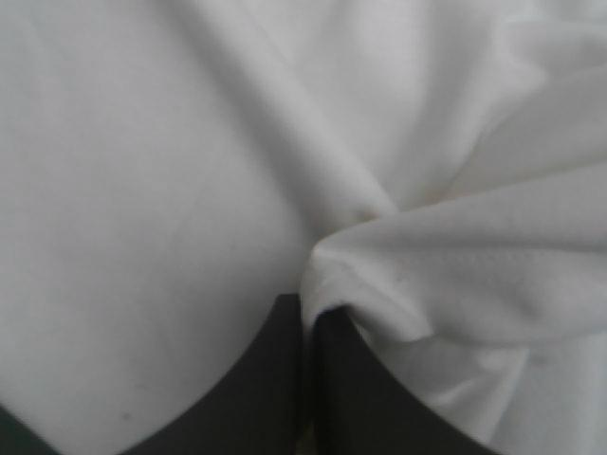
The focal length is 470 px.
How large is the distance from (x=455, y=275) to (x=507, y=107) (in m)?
0.047

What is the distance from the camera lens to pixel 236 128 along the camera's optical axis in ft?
0.446

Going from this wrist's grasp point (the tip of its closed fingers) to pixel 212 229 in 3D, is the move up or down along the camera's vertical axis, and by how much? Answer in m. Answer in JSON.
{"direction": "up", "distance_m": 0.025}

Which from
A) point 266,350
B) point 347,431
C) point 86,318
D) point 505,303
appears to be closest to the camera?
point 347,431

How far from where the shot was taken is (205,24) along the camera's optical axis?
0.134 metres

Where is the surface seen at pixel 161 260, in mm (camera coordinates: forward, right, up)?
(144, -43, -17)

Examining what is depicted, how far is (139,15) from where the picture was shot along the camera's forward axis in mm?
139

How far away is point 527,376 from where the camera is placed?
125mm

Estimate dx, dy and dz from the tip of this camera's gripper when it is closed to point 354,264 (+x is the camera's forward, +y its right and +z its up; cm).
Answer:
(0.1, 1.2, 1.6)

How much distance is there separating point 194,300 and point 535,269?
0.312ft

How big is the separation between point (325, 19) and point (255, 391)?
9.7cm

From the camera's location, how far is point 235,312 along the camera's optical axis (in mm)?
141

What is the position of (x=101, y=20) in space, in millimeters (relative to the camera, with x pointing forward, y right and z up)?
(141, -60, 55)

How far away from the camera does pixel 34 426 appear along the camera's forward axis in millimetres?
159

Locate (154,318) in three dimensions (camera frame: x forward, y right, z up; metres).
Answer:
(0.147, -0.046, -0.035)

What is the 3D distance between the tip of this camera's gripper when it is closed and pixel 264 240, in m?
0.030

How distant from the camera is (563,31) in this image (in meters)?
0.120

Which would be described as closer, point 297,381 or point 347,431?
point 347,431

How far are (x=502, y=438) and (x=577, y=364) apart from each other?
0.091ft

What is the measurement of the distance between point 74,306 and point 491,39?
146mm

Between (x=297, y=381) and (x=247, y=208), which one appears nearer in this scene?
(x=297, y=381)

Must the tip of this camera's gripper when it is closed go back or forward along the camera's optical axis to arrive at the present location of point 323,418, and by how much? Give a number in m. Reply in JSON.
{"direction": "back", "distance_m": 0.039}

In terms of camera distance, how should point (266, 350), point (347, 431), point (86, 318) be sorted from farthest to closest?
point (86, 318)
point (266, 350)
point (347, 431)

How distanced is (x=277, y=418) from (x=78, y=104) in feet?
0.388

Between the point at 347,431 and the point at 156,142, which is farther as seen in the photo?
the point at 156,142

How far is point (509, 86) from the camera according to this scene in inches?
4.92

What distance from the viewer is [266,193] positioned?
0.137 m
